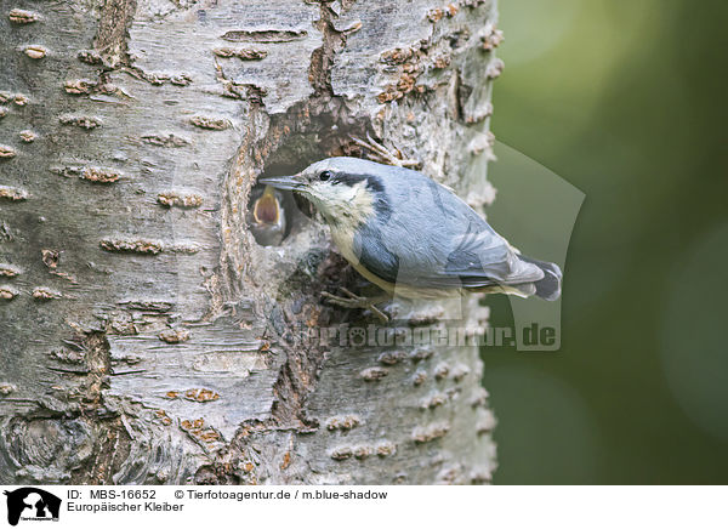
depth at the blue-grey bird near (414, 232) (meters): 0.426
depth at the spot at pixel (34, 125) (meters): 0.391
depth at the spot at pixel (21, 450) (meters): 0.399
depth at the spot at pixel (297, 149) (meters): 0.432
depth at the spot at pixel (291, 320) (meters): 0.420
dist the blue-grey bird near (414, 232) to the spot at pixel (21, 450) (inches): 7.1
